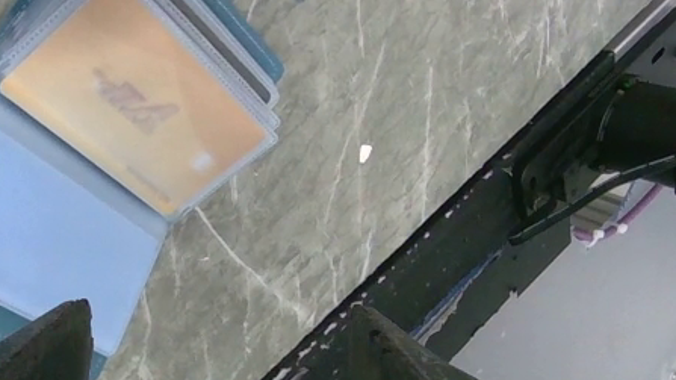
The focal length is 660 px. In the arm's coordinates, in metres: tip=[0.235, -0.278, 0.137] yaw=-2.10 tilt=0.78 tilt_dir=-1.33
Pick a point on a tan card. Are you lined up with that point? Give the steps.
Tan card: pixel (111, 84)
Going straight down, the gripper lands at: (54, 196)
Offset right in the picture: about 0.022 m
Offset up in the picture: about 0.038 m
Picture right, in the arm's axes = (cos(yaw), sin(yaw)) = (cos(-2.10), sin(-2.10)) = (-0.505, -0.863)
Picture up, in the arm's axes = (-sin(yaw), cos(yaw)) = (0.863, -0.505)
Move = offset right * picture right + offset up * picture up = 0.022 * (-0.505, -0.863) + 0.038 * (0.863, -0.505) = (0.022, -0.038) m
New position = tip + move = (0.235, -0.278) + (0.022, -0.038) = (0.257, -0.316) m
Distance to move = sqrt(0.022^2 + (-0.038)^2) = 0.044 m
Lined up (within 0.02 m)? 0.044 >= 0.02, so no
